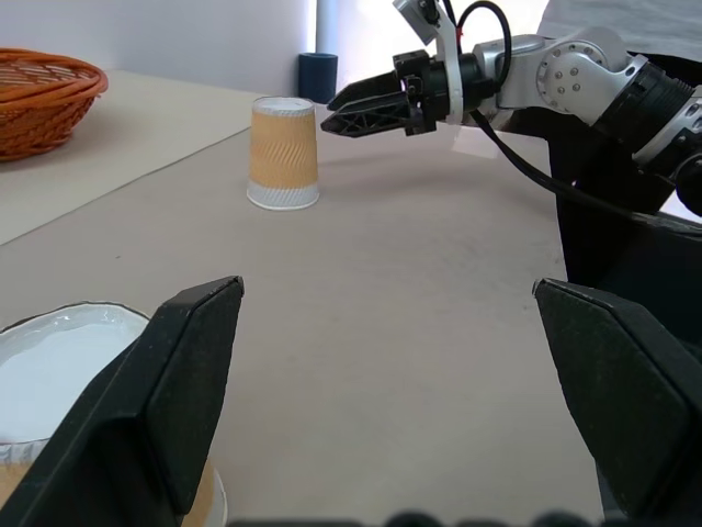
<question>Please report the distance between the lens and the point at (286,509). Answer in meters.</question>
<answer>approx. 0.166 m</answer>
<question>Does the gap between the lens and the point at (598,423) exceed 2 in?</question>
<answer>yes</answer>
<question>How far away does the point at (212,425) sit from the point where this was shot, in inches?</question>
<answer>approx. 3.2 in</answer>
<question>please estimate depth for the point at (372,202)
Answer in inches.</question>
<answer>approx. 15.9 in</answer>
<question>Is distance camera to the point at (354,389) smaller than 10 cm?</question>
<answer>no</answer>
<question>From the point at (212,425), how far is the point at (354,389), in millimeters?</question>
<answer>approx. 146 mm</answer>
